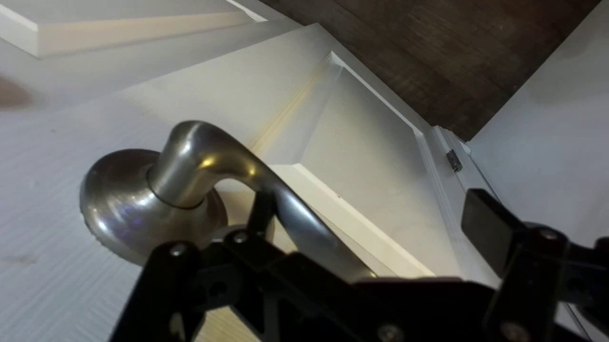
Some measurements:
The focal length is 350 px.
What's the camera's distance to the spot at pixel (509, 126)?
A) 3.269 metres
B) 0.941 metres
C) 1.754 metres
Answer:
B) 0.941 metres
What's the camera's distance to the spot at pixel (100, 48)?
A) 0.212 metres
B) 0.307 metres
C) 0.445 metres
D) 0.644 metres
Answer:
B) 0.307 metres
What's the camera's distance to the spot at pixel (394, 97)?
A) 1.918 metres
B) 1.017 metres
Answer:
B) 1.017 metres
What's the camera's distance to the spot at pixel (475, 162)?
A) 1.520 metres
B) 0.642 metres
C) 0.988 metres
Answer:
C) 0.988 metres
What's the camera's distance to the spot at pixel (339, 181)?
A) 0.049 metres
B) 0.191 metres
C) 0.096 metres
D) 0.379 metres
Answer:
D) 0.379 metres
What's the camera's distance to the spot at pixel (24, 116)?
A) 0.810 metres
B) 0.196 metres
C) 0.399 metres
D) 0.097 metres
Answer:
B) 0.196 metres
does the camera sit more than 0.1 metres from the spot at pixel (73, 270)
A) Yes
B) No
Answer:
A) Yes
